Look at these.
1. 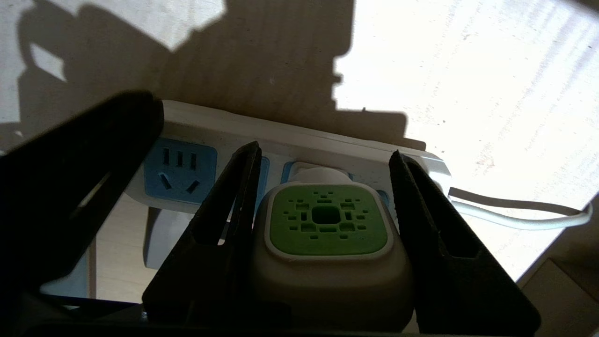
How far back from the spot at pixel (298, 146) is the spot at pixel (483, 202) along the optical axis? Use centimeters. 6.1 centimeters
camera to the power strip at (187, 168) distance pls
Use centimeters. 14.0 centimeters
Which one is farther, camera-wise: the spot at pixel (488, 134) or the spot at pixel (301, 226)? the spot at pixel (488, 134)
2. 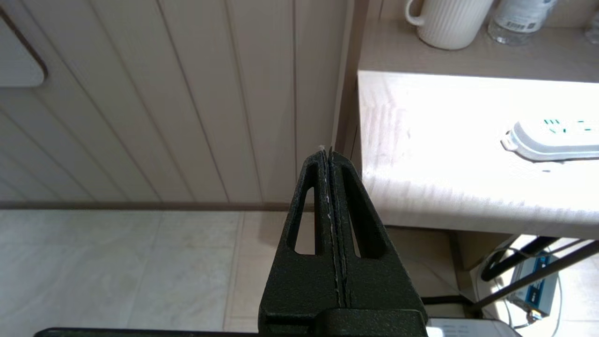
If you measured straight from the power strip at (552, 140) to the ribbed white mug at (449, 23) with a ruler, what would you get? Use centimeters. 22.8 centimeters
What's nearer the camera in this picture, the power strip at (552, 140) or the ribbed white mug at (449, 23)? the power strip
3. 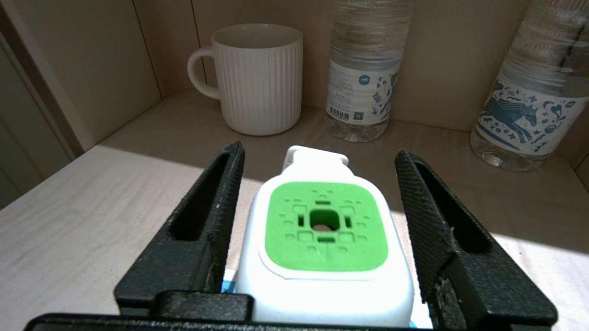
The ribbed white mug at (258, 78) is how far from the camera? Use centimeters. 28.2 centimeters
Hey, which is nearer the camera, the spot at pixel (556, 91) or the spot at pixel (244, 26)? the spot at pixel (556, 91)
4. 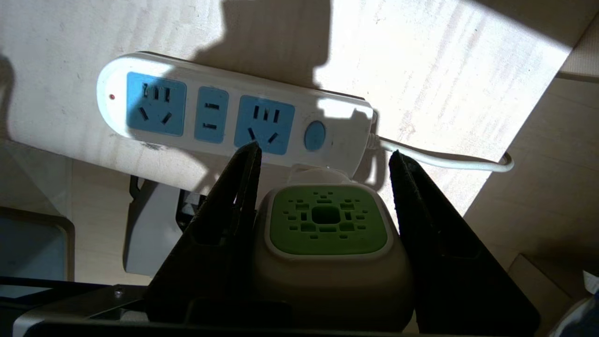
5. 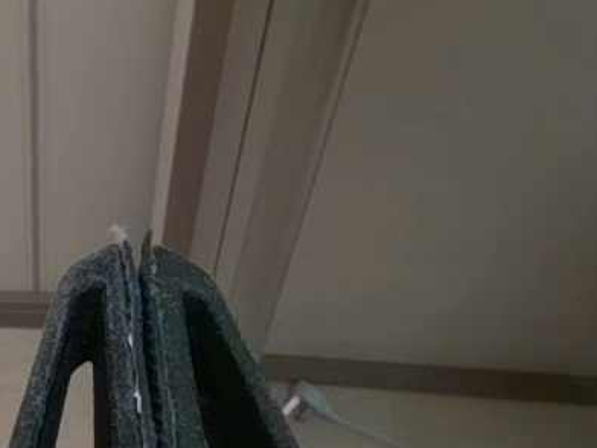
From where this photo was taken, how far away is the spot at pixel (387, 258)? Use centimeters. 83.0 centimeters
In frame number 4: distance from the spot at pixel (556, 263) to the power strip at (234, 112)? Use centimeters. 165.1 centimeters
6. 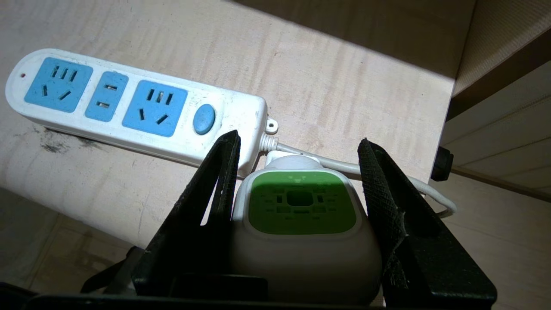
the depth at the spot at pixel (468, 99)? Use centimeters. 21.0 centimeters
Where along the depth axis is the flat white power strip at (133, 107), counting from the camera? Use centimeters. 17.5 centimeters
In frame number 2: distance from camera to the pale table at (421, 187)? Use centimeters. 32.3 centimeters
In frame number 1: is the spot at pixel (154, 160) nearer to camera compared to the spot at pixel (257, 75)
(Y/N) Y
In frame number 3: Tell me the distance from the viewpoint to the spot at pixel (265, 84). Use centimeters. 28.6 centimeters
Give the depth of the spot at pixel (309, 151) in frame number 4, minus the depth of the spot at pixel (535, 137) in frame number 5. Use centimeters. -54.4 centimeters
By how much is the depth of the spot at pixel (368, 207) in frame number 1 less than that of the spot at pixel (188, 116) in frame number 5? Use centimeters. 58.7 centimeters
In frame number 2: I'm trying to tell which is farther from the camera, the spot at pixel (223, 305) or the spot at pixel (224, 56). the spot at pixel (223, 305)
